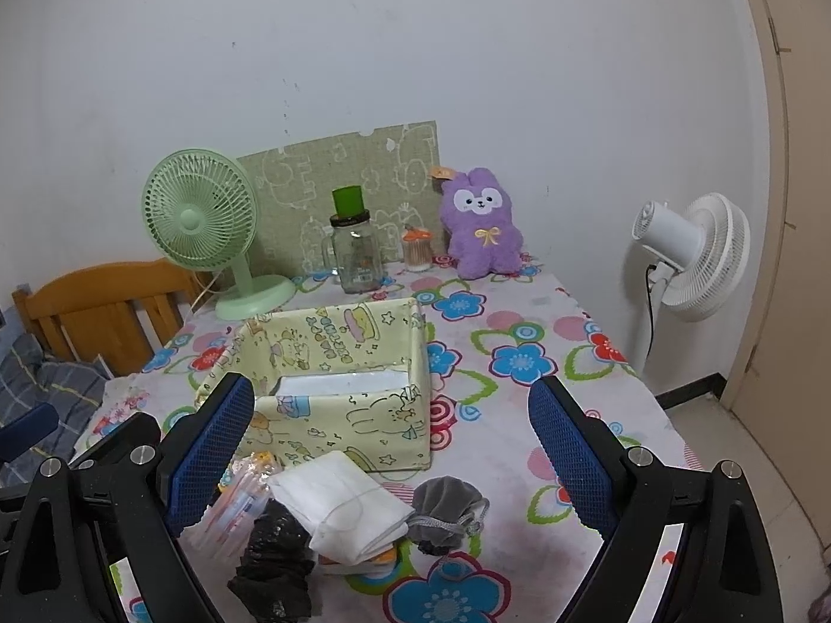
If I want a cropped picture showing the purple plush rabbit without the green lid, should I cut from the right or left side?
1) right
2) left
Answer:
2) left
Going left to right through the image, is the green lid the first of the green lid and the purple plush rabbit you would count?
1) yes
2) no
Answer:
1) yes
